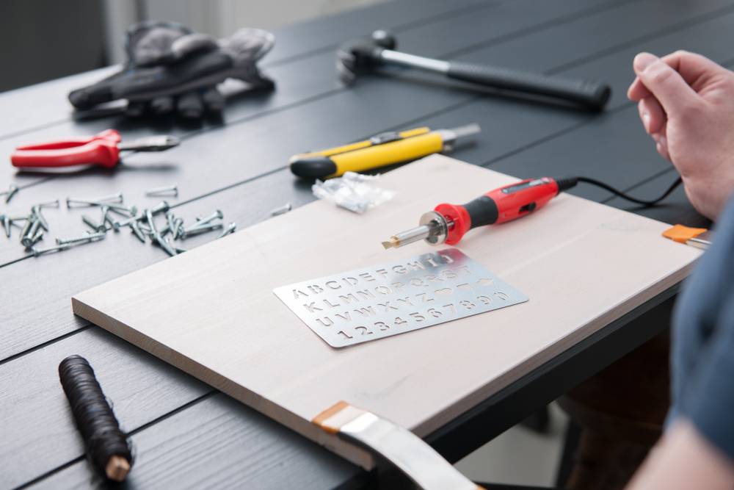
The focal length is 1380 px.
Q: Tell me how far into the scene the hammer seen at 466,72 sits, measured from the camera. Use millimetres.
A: Approximately 1391 mm
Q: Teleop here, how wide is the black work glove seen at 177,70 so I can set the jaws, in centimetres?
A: Approximately 9.8 cm
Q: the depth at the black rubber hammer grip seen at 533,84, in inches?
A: Approximately 53.4 in
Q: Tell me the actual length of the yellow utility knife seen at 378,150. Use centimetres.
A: Approximately 17.0 cm
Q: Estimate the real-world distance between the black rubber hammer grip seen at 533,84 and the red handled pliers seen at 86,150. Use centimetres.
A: Approximately 43.8 cm
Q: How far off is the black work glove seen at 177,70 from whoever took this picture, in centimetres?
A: Approximately 136.8 cm
